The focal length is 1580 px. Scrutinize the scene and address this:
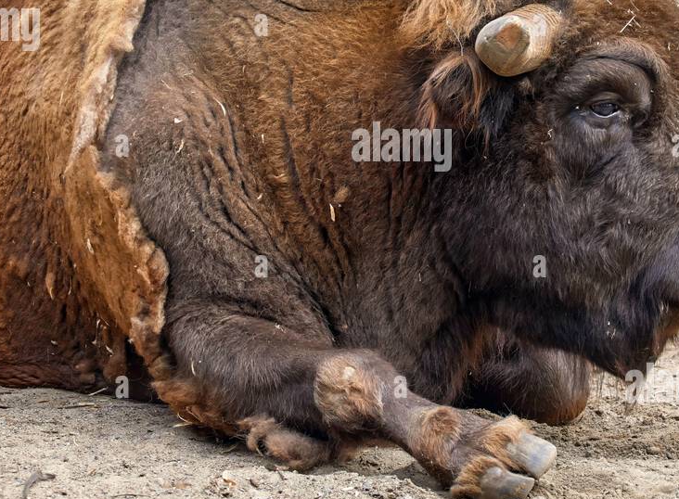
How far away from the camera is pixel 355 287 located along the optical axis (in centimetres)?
484

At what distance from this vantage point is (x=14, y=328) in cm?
516

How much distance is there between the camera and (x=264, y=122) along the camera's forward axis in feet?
15.7

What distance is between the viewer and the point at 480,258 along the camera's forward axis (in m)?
4.73

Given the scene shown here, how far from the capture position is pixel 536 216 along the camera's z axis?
15.1 feet

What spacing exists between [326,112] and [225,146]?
321 mm

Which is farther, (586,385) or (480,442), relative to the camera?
(586,385)

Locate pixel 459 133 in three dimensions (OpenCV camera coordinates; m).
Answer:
(0.36, -0.34, 4.65)

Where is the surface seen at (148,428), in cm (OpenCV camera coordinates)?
(-57, 54, 478)

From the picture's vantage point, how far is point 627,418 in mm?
5393

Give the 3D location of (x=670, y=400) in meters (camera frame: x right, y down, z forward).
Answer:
(1.14, 0.52, 5.44)

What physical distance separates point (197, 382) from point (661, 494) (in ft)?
4.48

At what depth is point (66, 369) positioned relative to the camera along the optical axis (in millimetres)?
5158

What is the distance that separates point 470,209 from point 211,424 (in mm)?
993

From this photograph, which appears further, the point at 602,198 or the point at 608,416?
the point at 608,416

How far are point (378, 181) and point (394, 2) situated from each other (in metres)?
0.56

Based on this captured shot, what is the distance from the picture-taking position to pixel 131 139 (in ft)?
15.3

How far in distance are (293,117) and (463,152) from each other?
53 cm

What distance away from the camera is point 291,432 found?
4.49 m

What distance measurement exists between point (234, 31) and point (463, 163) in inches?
32.0
